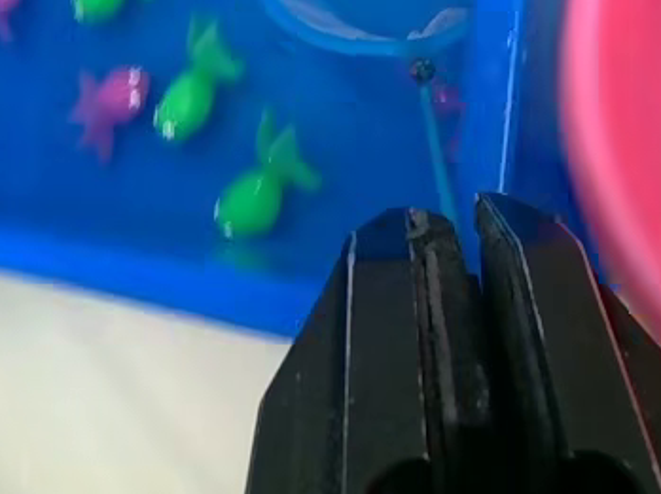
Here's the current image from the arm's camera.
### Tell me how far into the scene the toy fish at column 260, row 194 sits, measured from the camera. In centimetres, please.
20.3 centimetres

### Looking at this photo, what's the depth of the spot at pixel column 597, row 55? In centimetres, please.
9.4 centimetres

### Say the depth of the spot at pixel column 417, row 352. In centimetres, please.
6.3 centimetres

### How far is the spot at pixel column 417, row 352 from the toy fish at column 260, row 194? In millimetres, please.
145 millimetres

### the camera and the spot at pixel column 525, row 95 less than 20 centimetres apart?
Yes

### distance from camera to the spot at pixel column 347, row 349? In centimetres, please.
6.5 centimetres

